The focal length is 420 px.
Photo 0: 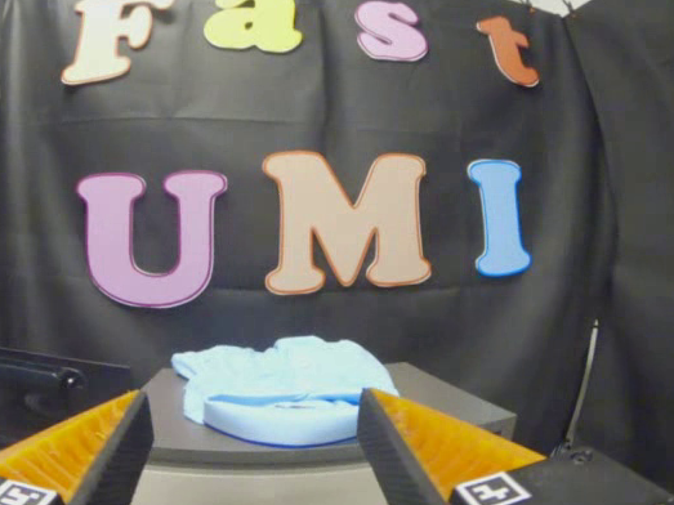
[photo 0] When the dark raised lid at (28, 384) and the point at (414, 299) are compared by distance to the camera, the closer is the dark raised lid at (28, 384).
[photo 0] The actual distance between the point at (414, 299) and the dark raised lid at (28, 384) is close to 0.69 m.
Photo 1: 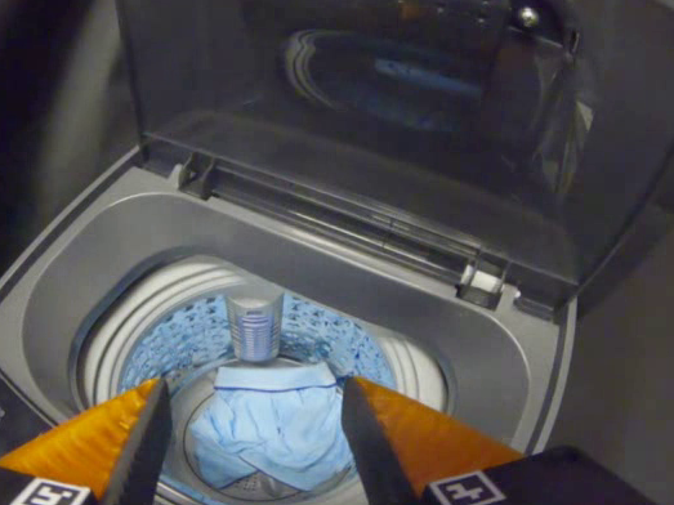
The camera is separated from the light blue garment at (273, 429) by 0.34 m.
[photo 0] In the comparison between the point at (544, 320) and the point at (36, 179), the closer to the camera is the point at (36, 179).
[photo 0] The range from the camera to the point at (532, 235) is 0.88 m.
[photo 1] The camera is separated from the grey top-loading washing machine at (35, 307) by 0.21 m.
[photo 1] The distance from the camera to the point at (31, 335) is 0.20 m.
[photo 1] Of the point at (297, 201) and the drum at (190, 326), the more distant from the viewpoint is the drum at (190, 326).
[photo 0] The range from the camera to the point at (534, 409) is 0.86 m.
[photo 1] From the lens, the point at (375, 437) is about 0.11 m away.
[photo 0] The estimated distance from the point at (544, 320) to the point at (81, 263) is 0.99 m.
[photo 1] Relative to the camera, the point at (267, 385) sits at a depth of 0.36 m.
